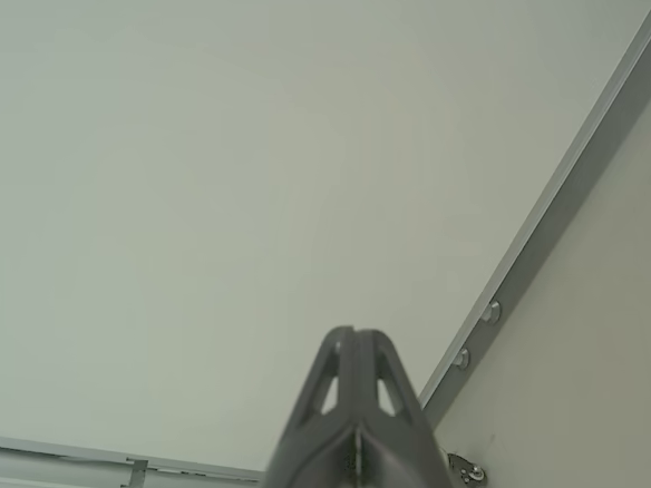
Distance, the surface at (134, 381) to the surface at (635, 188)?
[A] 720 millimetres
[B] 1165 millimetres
A

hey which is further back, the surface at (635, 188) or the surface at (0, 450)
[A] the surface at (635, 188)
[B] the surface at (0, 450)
B

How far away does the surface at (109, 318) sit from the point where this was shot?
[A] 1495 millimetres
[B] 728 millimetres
B

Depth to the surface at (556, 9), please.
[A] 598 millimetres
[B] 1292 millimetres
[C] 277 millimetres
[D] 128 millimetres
A

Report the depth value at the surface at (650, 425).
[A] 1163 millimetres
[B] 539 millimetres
B

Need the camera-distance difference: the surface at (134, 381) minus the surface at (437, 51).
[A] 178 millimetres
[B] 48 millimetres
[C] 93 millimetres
A

